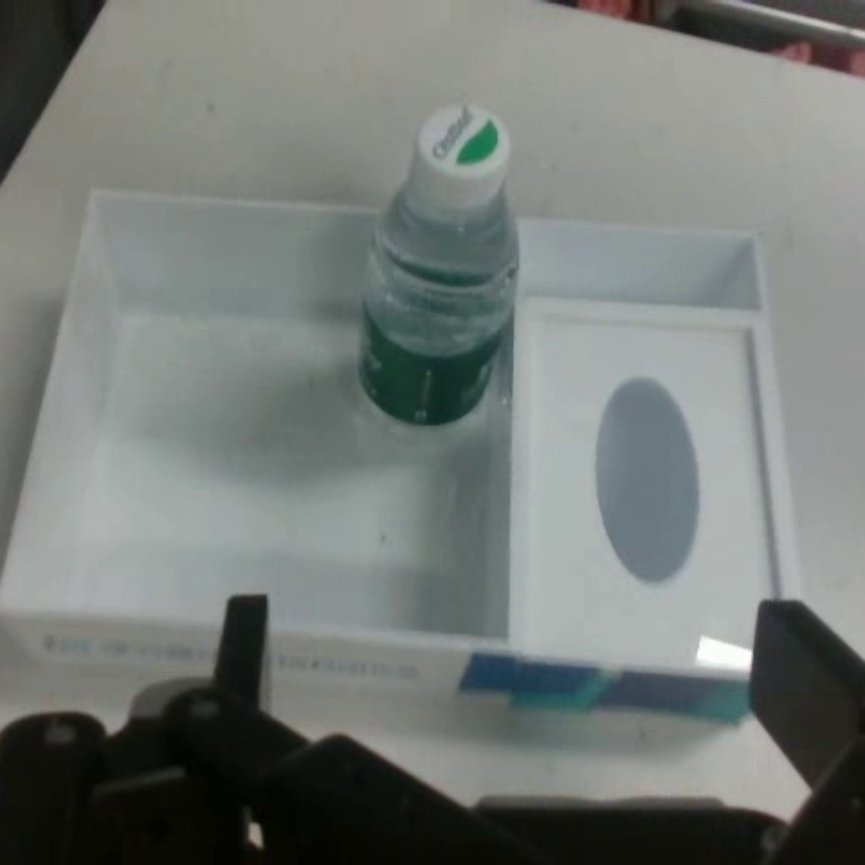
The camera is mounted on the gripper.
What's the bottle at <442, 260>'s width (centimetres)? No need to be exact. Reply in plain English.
To fit around the bottle at <442, 260>, the fingers should spread 6 centimetres.
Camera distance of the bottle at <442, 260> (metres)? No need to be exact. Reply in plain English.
Looking through the camera, the bottle at <442, 260> is about 0.41 metres away.
